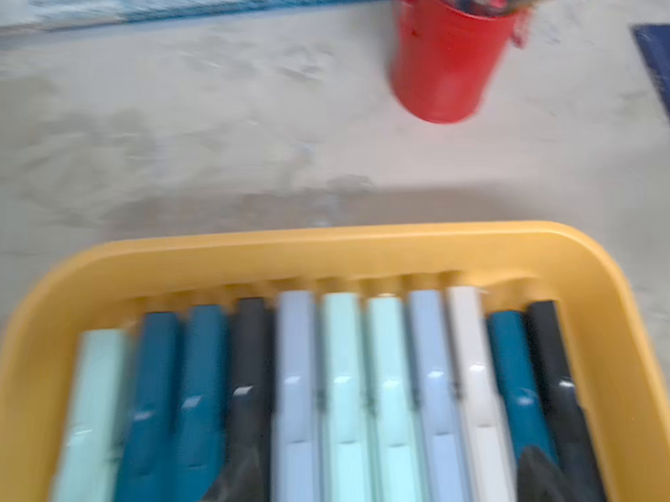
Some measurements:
<question>What's the spacing between the jaw tips and the mint green end bar at (x=347, y=421)?</question>
<answer>The separation between the fingertips and the mint green end bar at (x=347, y=421) measures 17.4 centimeters.</answer>
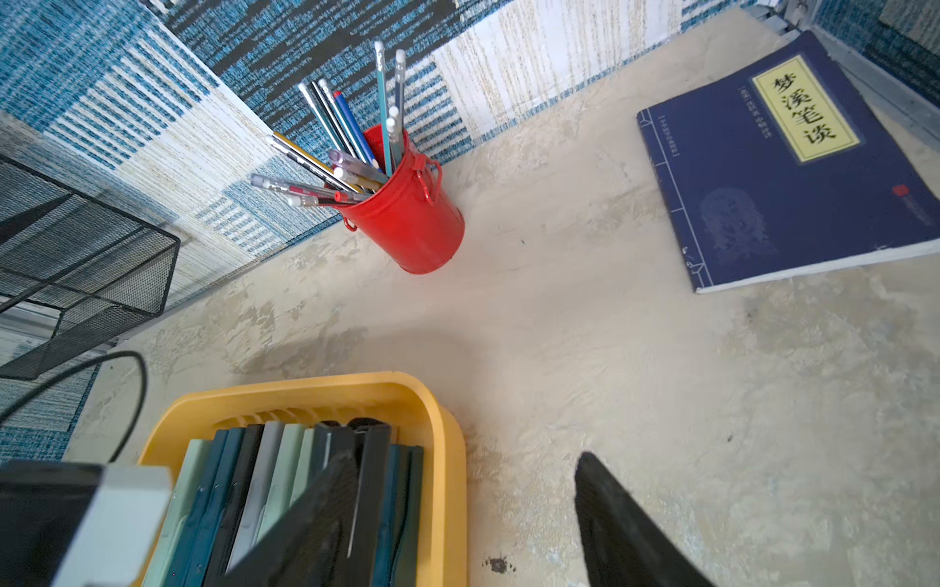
<question>What's the spacing between the jaw tips and the dark blue book at (x=794, y=190)?</question>
<answer>The separation between the fingertips and the dark blue book at (x=794, y=190) measures 29.7 centimeters.</answer>
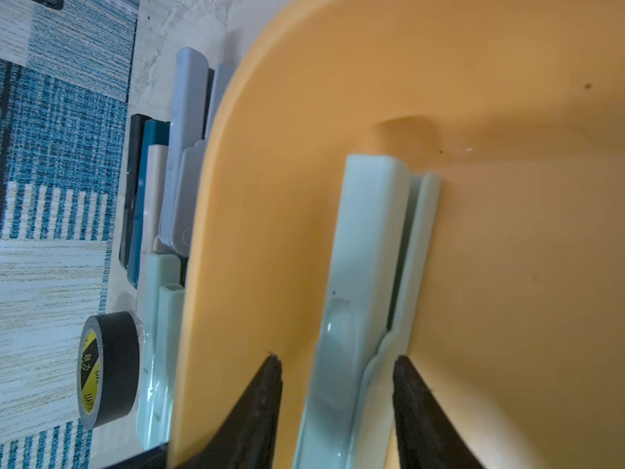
<question>What's the spacing between the jaw tips and the tape roll at (x=108, y=358)?</question>
<answer>The separation between the fingertips and the tape roll at (x=108, y=358) measures 31.4 centimeters.</answer>
